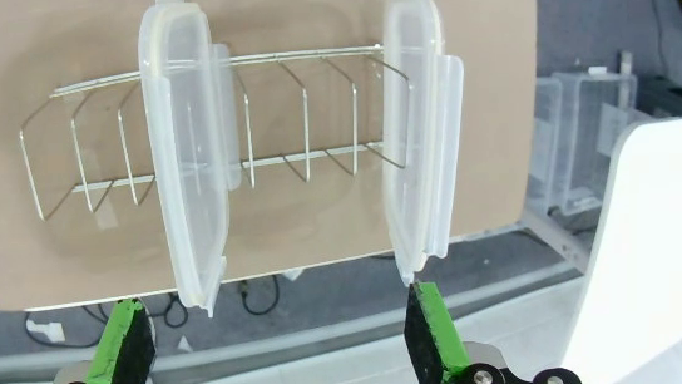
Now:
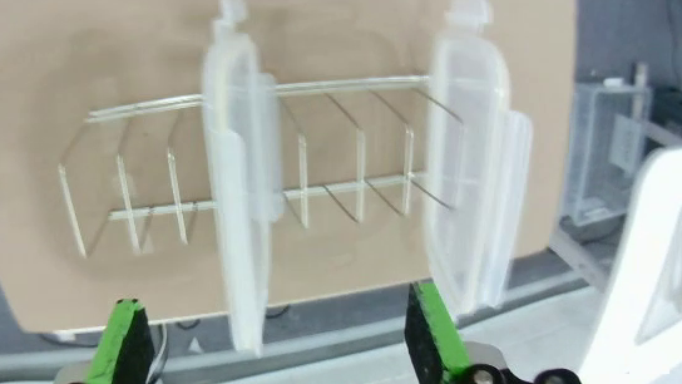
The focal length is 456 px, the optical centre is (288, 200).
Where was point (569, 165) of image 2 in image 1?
[555, 154]
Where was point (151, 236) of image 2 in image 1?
[114, 210]
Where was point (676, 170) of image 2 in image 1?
[654, 144]
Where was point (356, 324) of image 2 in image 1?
[345, 319]
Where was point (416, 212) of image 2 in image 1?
[377, 180]
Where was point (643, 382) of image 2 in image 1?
[635, 366]
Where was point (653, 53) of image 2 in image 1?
[639, 43]
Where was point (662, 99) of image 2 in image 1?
[648, 87]
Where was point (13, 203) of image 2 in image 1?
out of view
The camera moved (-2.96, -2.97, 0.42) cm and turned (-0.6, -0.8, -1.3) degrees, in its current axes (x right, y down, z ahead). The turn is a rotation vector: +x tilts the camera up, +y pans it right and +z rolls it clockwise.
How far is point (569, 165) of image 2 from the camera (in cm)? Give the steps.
Match in image 1: (555, 154)
Lens distortion: too large to triangulate
Depth by eye ≈ 138.7 cm
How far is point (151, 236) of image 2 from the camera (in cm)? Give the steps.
Match in image 1: (114, 210)
Lens distortion: too large to triangulate
Depth by eye ≈ 38.8 cm
